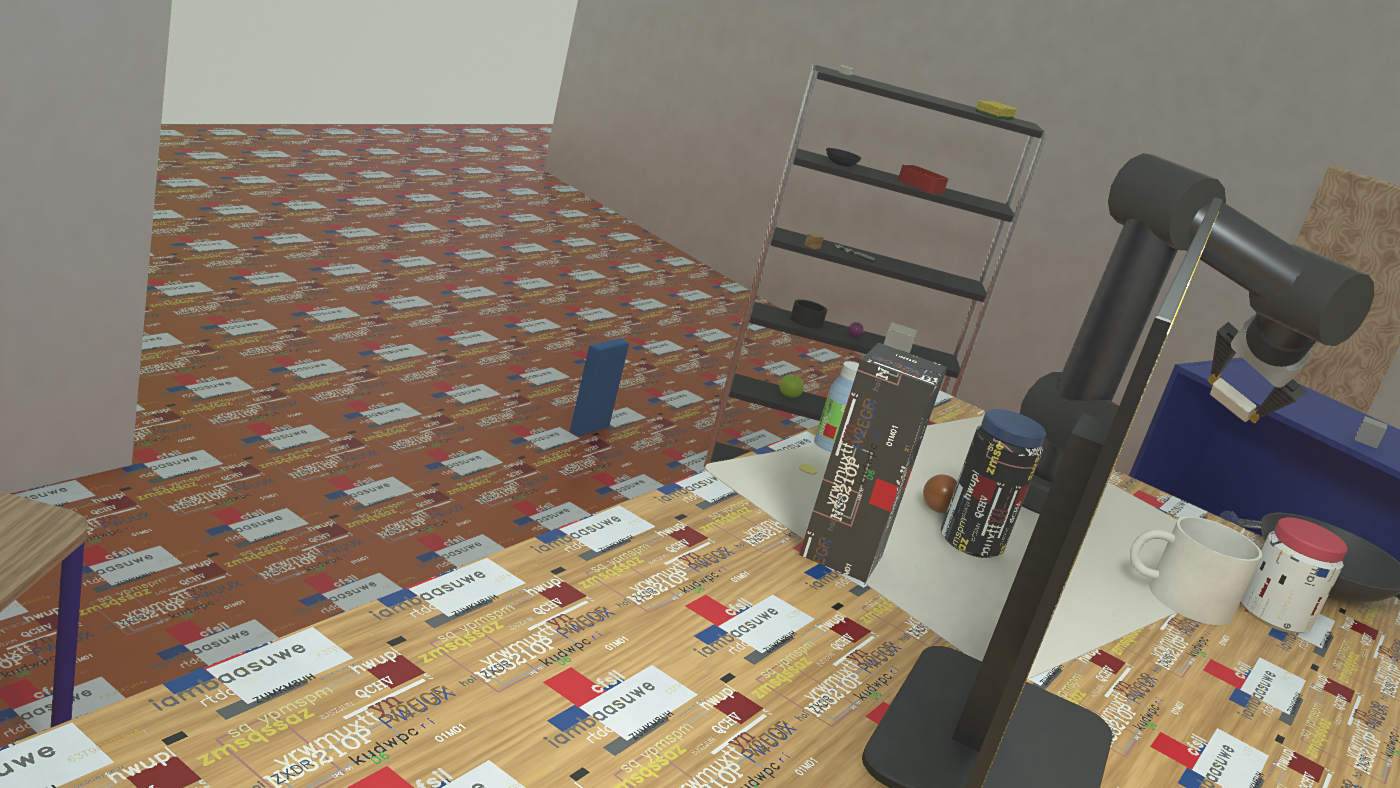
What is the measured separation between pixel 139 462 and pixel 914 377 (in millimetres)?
2254

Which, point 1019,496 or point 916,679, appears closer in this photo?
point 916,679

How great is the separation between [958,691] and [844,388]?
48.3 cm

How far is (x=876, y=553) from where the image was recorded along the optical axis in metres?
1.20

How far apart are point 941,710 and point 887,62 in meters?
3.97

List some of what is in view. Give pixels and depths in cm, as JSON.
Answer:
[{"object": "block", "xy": [1233, 399], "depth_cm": 160.4}, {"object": "ball", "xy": [939, 492], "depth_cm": 137.3}]

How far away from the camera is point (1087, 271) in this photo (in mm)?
4098

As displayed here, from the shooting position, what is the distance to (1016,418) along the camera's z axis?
130.2cm

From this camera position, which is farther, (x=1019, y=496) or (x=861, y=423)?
(x=1019, y=496)

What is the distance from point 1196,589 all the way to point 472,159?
5.35m

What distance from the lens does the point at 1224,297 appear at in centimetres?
376.1

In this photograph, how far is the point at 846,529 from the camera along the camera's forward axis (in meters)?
1.20

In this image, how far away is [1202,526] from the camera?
1.36 m

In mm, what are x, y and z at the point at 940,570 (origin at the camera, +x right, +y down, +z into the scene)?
(243, 178, 1267)

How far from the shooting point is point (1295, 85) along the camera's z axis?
3.57 m

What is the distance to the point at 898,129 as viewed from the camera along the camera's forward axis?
15.232 ft

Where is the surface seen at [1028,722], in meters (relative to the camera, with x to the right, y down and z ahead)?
(0.270, 0.270, 1.032)
